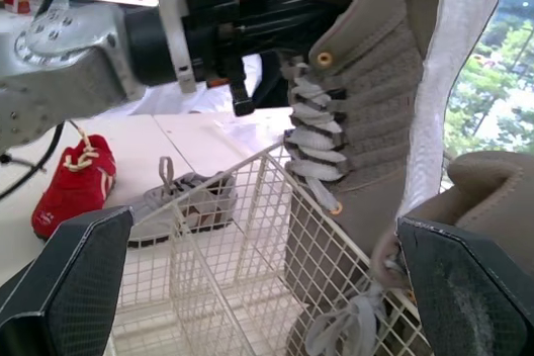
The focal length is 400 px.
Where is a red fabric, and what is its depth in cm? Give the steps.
Location: (74, 192)
Endpoints: (53, 177), (103, 203)
Span in the image = sqrt((103 - 53)^2 + (203 - 177)^2) = 56 px
Actual span ≈ 6.1 cm
Distance from the camera = focal length * actual span / span in the image = 400 * 6.1 / 56 = 43.6 cm
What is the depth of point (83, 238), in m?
0.07
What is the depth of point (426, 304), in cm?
8.7
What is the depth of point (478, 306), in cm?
7.0
